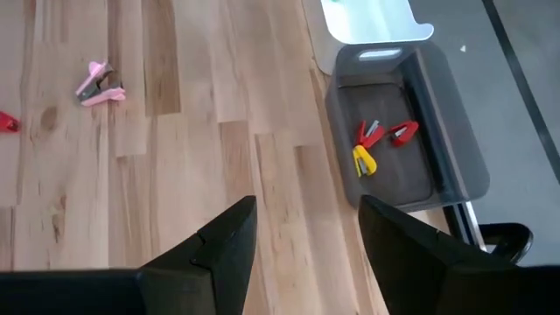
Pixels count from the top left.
1. How much further along its pointing direction must the tool tip go to reach the level of the grey bin located at <399, 131>? No need to be exact. Say it as you would aloud.
Twenty-six centimetres.
2. Relative to my fingertips, how far to the side is the grey bin located at <399, 131>? No need to be exact. Say it as you would aloud.
Fourteen centimetres to the right.
